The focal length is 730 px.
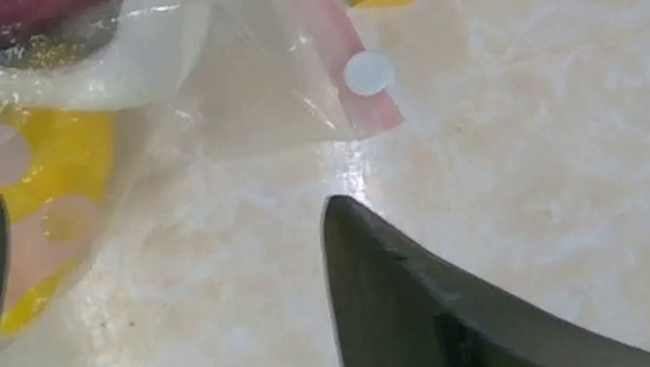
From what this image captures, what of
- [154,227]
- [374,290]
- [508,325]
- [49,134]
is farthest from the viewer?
[154,227]

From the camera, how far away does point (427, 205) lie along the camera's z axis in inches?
13.61

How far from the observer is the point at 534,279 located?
1.173 feet

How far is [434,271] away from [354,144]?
0.739 feet

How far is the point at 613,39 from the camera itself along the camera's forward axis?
0.355m

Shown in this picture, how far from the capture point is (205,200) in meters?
0.327

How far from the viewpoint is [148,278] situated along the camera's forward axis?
0.326 metres

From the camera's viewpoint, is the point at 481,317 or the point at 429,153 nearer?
the point at 481,317

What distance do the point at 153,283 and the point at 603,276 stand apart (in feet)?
0.665

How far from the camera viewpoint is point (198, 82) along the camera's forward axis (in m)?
0.322

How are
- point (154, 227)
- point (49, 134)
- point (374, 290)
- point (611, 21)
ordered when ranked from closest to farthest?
point (374, 290)
point (49, 134)
point (154, 227)
point (611, 21)

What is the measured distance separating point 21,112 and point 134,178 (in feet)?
0.269

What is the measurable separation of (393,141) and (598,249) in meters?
0.105

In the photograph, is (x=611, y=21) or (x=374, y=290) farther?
(x=611, y=21)

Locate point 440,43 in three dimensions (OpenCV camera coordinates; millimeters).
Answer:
(51, -64, 340)

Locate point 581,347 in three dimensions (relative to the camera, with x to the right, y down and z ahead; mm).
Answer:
(28, 18, 90)

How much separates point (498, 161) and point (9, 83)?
218 millimetres

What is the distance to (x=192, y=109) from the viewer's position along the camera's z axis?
12.70 inches

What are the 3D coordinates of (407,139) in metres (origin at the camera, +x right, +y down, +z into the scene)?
(0.035, -0.020, 0.341)

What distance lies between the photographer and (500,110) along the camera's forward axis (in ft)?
1.142

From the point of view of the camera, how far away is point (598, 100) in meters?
0.356

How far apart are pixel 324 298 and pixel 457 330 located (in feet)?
0.832

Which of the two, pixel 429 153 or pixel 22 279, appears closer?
pixel 22 279
